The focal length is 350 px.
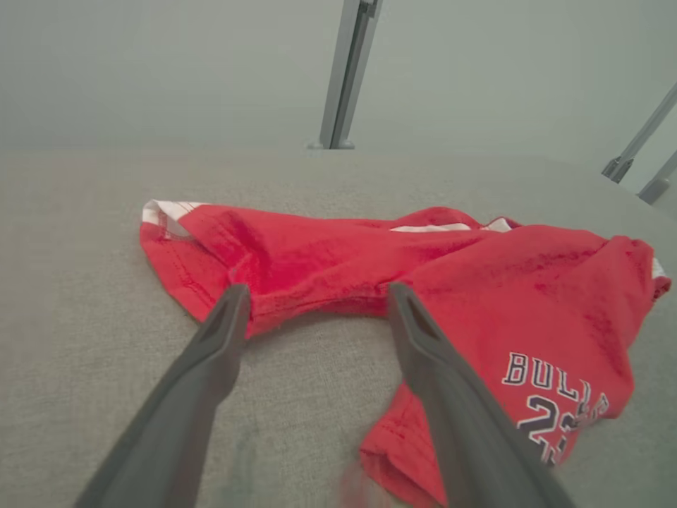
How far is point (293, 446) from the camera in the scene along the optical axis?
16.4 cm

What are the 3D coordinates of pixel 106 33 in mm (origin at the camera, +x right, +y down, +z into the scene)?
(-334, -319, 481)

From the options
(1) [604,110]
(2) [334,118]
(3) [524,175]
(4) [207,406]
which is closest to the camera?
(4) [207,406]

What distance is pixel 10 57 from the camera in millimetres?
451

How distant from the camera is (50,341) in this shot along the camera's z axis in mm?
173

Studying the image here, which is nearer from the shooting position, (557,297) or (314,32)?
(557,297)

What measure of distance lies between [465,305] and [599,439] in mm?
118

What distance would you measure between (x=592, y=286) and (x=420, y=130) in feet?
2.126

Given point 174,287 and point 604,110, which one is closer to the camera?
point 174,287

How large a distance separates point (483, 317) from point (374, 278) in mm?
72

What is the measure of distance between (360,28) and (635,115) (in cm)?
89.6

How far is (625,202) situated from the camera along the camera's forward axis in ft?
1.674

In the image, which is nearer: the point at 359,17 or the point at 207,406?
the point at 207,406

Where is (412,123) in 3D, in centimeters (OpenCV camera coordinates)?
(16.3, -29.2, 78.8)

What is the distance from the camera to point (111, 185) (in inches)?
11.29

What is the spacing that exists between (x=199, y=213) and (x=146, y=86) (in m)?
0.456

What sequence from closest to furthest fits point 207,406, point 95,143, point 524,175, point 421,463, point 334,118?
point 207,406 → point 421,463 → point 524,175 → point 95,143 → point 334,118

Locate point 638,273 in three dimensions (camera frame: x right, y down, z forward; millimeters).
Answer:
(222, 14, 258)

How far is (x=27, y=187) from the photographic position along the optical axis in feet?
0.875

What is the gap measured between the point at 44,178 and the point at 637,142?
1441 mm

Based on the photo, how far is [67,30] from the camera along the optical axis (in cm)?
46.0

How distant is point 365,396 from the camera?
191 mm

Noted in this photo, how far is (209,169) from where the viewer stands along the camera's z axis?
13.25 inches
